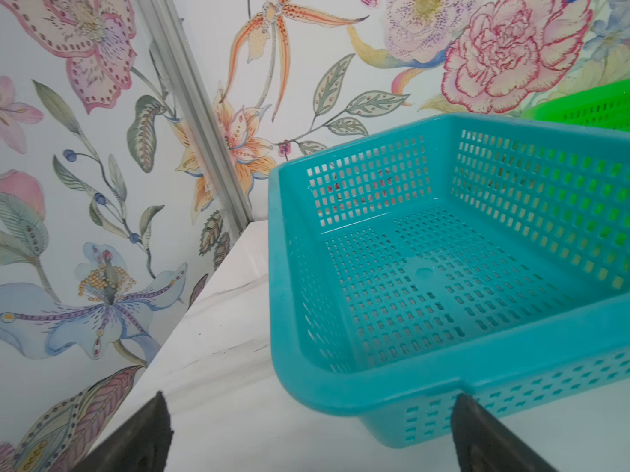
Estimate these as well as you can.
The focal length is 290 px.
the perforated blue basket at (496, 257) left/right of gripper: Right
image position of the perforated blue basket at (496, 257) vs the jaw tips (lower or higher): Higher
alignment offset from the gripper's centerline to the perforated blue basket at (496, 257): 7.3 inches to the right, 1.9 inches down
